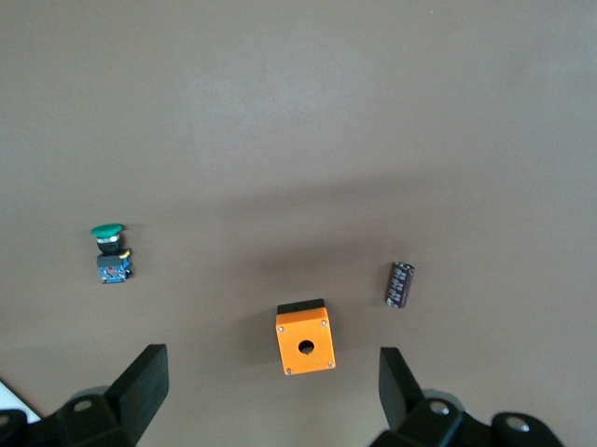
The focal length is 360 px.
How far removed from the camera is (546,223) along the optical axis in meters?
0.527

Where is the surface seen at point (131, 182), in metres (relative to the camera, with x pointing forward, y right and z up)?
(0.490, -0.232, 0.057)

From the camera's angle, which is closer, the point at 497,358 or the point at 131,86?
the point at 131,86

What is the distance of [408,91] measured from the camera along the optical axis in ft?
1.561

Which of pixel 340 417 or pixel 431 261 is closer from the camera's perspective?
pixel 431 261

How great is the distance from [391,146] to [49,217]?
482 millimetres

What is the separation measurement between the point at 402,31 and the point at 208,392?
23.54 inches

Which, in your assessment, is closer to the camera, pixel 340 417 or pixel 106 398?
pixel 106 398

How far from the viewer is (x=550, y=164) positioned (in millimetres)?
506

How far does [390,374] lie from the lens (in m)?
0.129

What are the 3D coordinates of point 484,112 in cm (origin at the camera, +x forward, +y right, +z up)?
(48.6, 24.9, 15.3)

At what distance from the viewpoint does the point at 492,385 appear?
0.591 meters

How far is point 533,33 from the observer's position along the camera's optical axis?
0.464m

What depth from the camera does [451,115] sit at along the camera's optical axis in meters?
0.485

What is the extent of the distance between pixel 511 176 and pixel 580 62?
16.7 cm

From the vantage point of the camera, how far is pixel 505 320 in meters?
0.563

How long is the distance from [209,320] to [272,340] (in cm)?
10.1
